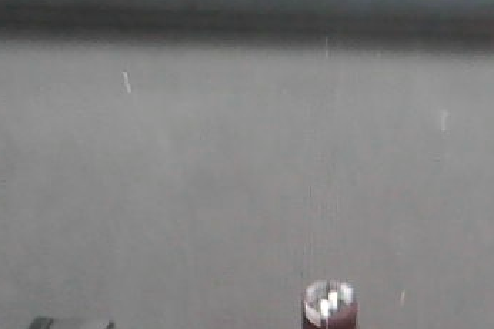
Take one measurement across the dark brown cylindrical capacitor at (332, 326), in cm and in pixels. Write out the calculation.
Physical size ~ 2.9 cm
Opposite edges: (303, 326), (356, 326)
Size in the image = 356 - 303 = 53 px
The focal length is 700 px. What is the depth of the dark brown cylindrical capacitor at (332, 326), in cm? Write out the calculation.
Depth = focal length * physical size / size in the image = 700 * 2.9 / 53 = 38.3 cm
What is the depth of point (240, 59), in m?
0.757
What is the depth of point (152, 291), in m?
0.456
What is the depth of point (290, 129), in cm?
63.4
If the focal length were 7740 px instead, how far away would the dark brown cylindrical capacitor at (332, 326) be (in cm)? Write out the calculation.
Depth = focal length * physical size / size in the image = 7740 * 2.9 / 53 = 423.5 cm
